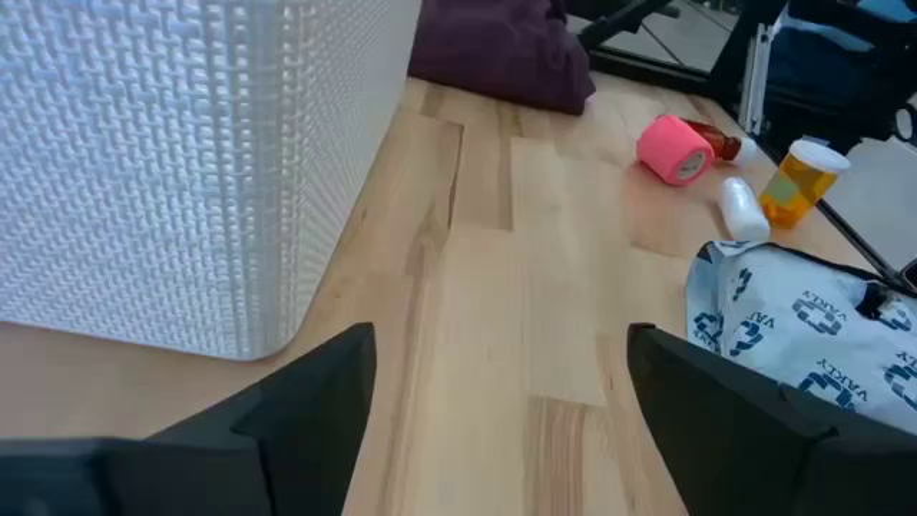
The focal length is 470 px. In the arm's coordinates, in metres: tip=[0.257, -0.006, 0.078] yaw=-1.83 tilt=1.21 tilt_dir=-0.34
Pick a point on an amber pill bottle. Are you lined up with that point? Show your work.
Amber pill bottle: pixel (801, 182)
Where the gripper would land if it went straight down: (435, 510)
Error right in the image: about 0.306 m
Error up in the image: about 0.280 m
Image right, in the arm's axes = (cos(yaw), sin(yaw)) = (cos(-1.83), sin(-1.83)) = (-0.256, -0.967)
Image up, in the arm's axes = (-sin(yaw), cos(yaw)) = (0.967, -0.256)
Move = error right * image right + error up * image up = 0.306 * (-0.256, -0.967) + 0.280 * (0.967, -0.256) = (0.192, -0.368) m
Target = tip + move = (0.257, -0.006) + (0.192, -0.368) = (0.449, -0.374) m
Distance to move = sqrt(0.192^2 + (-0.368)^2) = 0.415 m
Lined up (within 0.02 m)? 0.415 >= 0.02, so no
